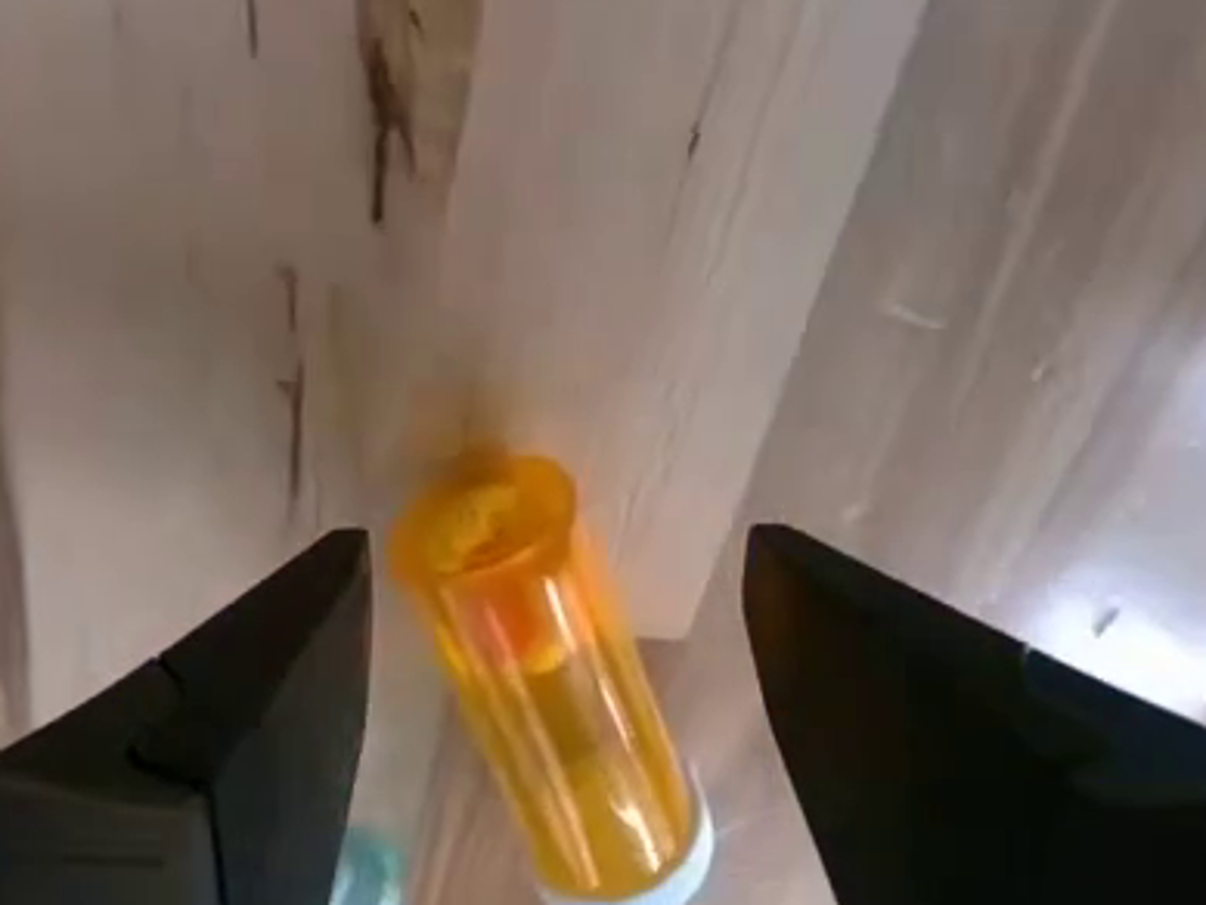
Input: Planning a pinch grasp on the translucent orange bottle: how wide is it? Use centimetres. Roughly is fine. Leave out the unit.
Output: 2
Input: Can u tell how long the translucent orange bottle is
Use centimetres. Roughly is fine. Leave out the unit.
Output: 6
